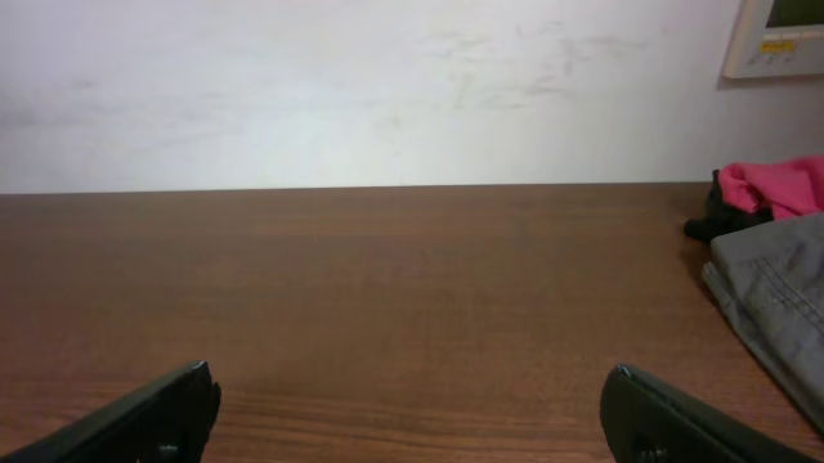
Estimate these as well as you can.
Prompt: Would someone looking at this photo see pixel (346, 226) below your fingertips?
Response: No.

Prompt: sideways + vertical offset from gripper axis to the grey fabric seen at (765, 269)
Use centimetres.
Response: The gripper should go 29.4 centimeters to the right and 10.1 centimeters down.

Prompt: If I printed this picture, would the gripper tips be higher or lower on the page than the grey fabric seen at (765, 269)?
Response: The gripper tips are lower in the picture.

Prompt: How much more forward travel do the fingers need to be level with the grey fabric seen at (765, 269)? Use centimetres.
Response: Looks like 22.8 centimeters.

